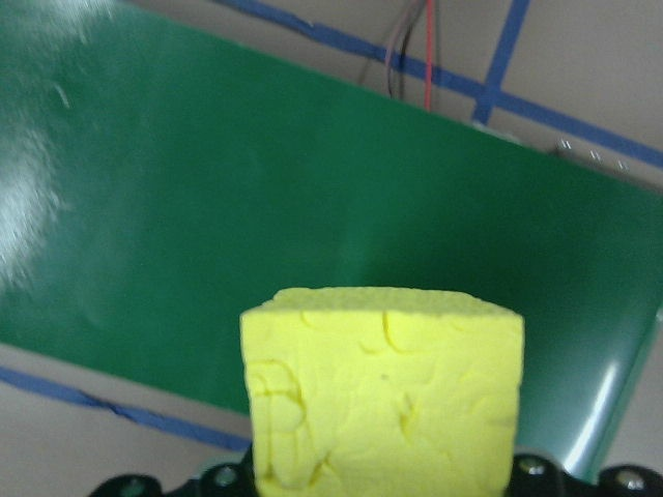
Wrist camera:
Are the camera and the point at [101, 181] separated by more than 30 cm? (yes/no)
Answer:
no
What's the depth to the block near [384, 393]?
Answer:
about 10.1 cm
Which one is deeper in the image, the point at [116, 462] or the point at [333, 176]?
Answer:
the point at [116, 462]
